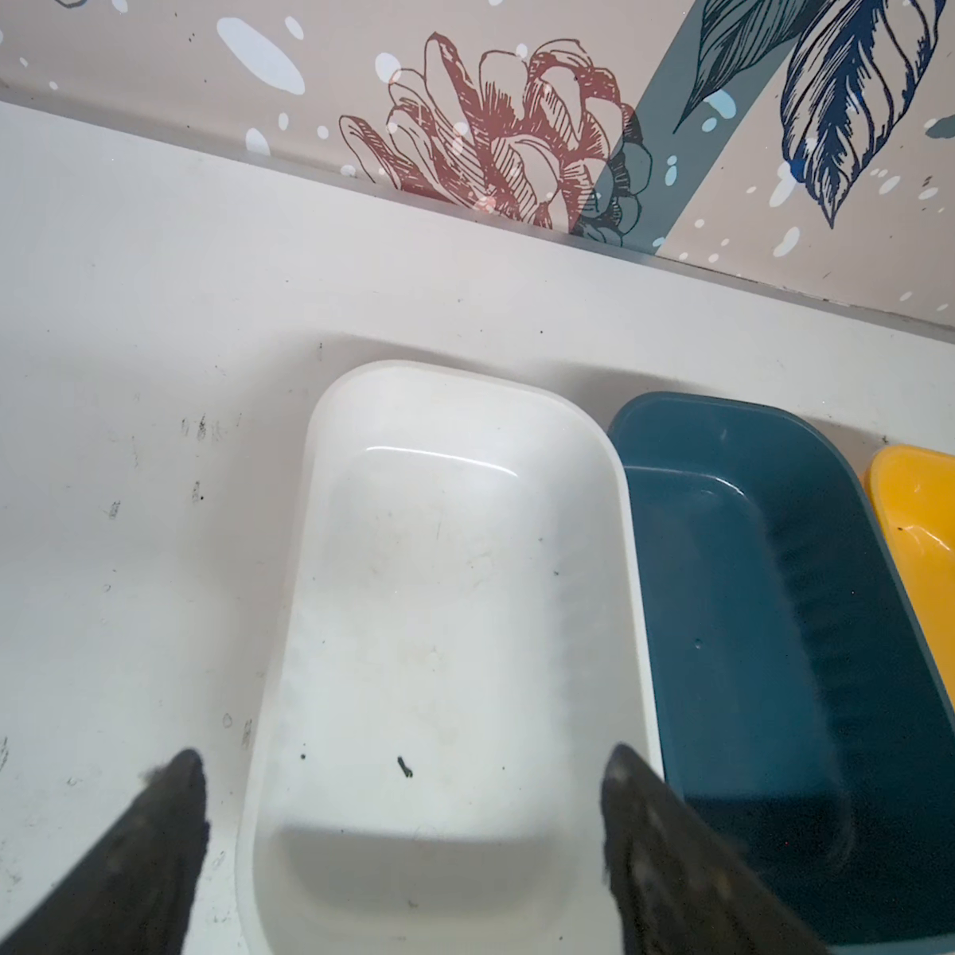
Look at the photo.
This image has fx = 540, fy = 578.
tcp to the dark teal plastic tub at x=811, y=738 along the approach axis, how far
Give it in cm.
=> Around 14.6 cm.
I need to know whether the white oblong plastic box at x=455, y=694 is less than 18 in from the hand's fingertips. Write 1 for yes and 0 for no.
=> 1
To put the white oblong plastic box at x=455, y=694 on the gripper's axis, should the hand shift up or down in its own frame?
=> Down.
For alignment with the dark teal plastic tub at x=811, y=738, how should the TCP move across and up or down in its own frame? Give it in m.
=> 0.235 m right; 0.181 m down.
